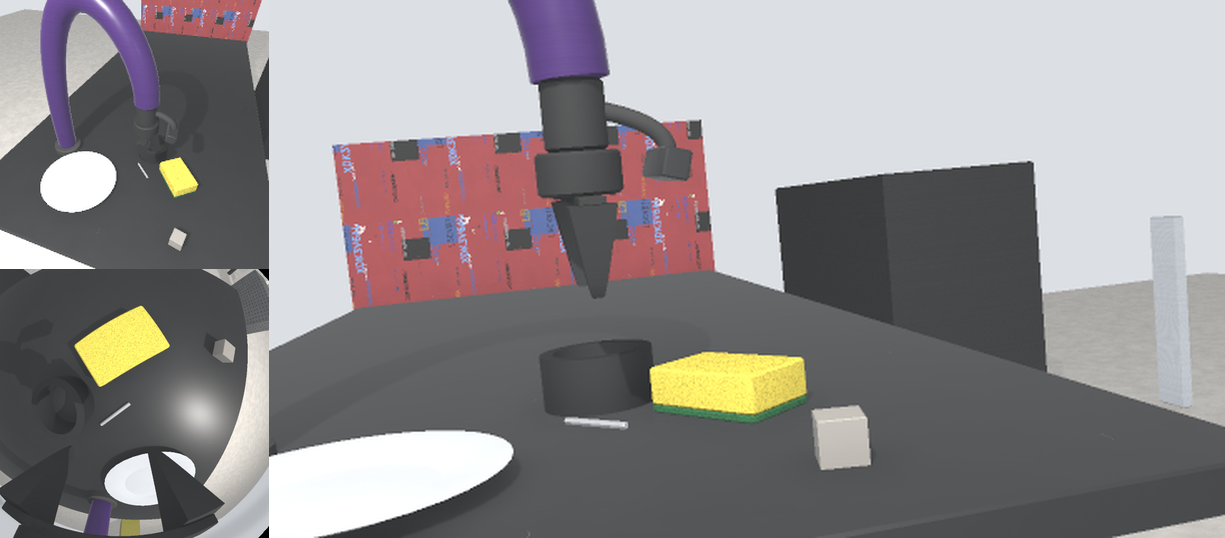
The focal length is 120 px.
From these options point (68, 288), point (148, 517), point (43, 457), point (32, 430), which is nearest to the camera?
point (68, 288)

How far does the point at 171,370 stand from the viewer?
18.2 centimetres

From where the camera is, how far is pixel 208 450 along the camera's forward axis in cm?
23.0

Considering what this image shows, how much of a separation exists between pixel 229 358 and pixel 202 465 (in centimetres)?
25.5

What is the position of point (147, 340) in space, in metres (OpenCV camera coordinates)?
(0.017, -0.080, 0.135)

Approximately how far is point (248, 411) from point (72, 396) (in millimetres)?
1637

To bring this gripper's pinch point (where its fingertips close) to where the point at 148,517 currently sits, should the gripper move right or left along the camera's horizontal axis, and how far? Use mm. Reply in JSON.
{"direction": "right", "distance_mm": 89}

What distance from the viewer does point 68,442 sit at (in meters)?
0.210

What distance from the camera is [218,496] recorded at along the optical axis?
140.5cm

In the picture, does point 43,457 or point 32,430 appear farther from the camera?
point 43,457

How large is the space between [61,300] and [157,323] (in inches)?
7.65

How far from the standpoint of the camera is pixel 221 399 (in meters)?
0.199

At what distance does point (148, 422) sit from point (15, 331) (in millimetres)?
371

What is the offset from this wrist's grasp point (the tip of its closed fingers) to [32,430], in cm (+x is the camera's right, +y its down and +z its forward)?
(-22.2, 2.4, 10.9)

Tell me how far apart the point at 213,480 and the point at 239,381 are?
177.4 centimetres

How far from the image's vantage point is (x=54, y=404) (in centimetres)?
18.8

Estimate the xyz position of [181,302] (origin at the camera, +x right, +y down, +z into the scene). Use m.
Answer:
(0.092, -0.184, 0.149)

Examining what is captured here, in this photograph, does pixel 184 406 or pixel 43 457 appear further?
pixel 43 457

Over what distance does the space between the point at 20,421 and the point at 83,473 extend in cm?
21.1

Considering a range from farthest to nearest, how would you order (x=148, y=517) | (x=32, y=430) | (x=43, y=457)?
1. (x=148, y=517)
2. (x=43, y=457)
3. (x=32, y=430)

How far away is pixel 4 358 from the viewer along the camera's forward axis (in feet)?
0.492

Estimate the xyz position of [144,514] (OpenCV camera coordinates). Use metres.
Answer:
(0.052, 0.419, 0.306)

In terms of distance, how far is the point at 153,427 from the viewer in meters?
0.206

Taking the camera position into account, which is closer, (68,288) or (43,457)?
(68,288)

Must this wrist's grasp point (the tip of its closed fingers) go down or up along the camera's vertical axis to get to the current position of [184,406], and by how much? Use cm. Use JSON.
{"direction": "up", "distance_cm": 3.6}

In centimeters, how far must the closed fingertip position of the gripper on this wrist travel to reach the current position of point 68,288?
29.5

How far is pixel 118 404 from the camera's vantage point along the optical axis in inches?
7.61
